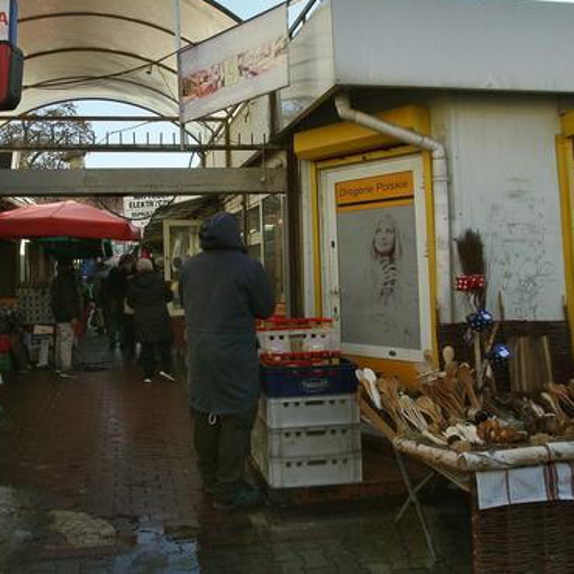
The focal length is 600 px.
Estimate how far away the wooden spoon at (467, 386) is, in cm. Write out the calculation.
Edges: (461, 363), (477, 410)
Physical size across the line of sight ≈ 30.3 cm
Apparent size = √((477 − 461)² + (410 − 363)²) = 50 px
Distance = focal length × physical size / apparent size = 600 × 30.3 / 50 = 363.6 cm
